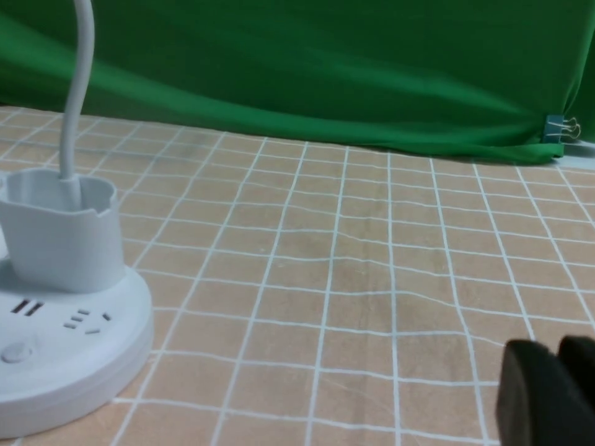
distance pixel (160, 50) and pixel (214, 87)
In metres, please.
0.067
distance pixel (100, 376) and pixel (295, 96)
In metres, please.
0.403
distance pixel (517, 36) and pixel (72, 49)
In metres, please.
0.475
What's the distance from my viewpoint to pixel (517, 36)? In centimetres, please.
55.3
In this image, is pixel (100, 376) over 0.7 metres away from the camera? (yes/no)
no
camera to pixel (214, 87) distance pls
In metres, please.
0.640
